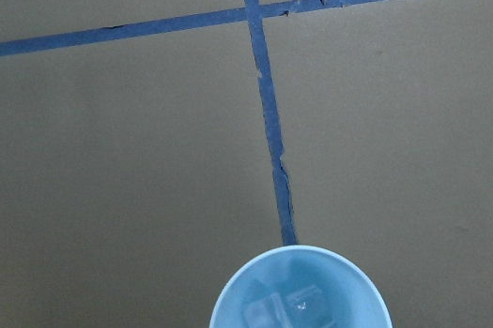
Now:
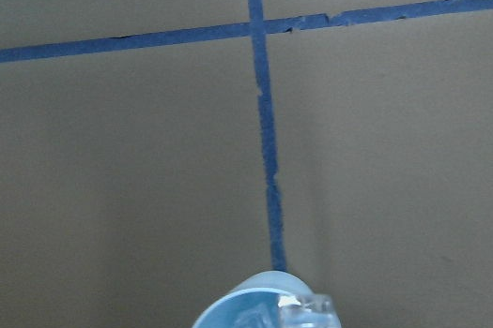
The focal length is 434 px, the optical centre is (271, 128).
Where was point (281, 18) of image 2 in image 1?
[276, 2]
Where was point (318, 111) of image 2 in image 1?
[320, 89]
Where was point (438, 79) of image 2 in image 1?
[433, 53]
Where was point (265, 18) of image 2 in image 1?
[260, 3]
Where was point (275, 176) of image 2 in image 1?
[281, 157]
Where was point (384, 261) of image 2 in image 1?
[400, 237]
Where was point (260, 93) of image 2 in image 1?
[260, 75]
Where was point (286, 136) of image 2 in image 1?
[290, 116]
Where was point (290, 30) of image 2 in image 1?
[286, 13]
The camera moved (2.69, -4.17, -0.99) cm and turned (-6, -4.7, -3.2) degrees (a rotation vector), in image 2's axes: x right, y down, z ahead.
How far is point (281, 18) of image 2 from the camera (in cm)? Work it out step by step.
Match in image 1: (276, 2)
Lens distortion: small
Corrected for the turn = (276, 2) rotated by (6, 4.7, 3.2) degrees = (321, -48)
Shift in y = -48 - 18 = -66 px
Pixels from centre = -48 - 128 = -176 px
Depth = (focal length * move down - pixels from centre * move ahead) / shift = (434 * (-4.17) - (-176) * (-0.99)) / (-66) = (-1809.78 - 174.24) / (-66) = -1984.02 / (-66) = 30.1 cm
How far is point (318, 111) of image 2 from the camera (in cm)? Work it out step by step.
Match in image 1: (320, 89)
Lens distortion: small
Corrected for the turn = (320, 89) rotated by (6, 4.7, 3.2) degrees = (361, 46)
Shift in y = 46 - 111 = -65 px
Pixels from centre = 46 - 128 = -82 px
Depth = (focal length * move down - pixels from centre * move ahead) / shift = (434 * (-4.17) - (-82) * (-0.99)) / (-65) = (-1809.78 - 81.18) / (-65) = -1890.96 / (-65) = 29.1 cm
